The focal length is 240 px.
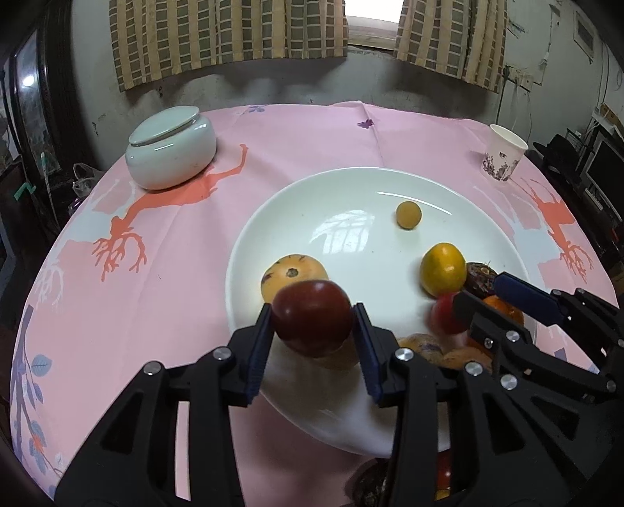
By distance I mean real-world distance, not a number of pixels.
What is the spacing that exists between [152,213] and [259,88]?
771 mm

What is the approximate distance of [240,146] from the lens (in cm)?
31.8

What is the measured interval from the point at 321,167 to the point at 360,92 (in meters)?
0.728

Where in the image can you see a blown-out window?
(374, 17)

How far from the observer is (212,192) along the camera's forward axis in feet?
0.852

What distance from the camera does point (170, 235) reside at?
21.9cm

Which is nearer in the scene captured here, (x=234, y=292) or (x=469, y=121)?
(x=234, y=292)

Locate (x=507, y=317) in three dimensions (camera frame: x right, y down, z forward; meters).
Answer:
(0.097, 0.035, 0.085)

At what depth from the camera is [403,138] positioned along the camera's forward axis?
0.347m

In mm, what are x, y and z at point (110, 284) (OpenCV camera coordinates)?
(-202, 37, 175)

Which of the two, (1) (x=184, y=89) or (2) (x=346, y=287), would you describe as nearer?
(2) (x=346, y=287)

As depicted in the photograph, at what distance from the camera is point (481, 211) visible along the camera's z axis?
206 mm

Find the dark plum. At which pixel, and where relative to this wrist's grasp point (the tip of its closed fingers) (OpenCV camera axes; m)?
(312, 321), offset (0.000, -0.004, -0.034)

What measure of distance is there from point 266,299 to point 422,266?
118mm

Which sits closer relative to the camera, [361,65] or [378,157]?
[378,157]

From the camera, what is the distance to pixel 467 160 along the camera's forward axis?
0.325 m

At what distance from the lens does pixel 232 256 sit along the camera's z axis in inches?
6.45

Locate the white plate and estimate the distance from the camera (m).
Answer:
(345, 233), 0.218 m

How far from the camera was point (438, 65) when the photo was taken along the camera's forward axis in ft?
1.813

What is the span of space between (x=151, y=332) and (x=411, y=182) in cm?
28.9
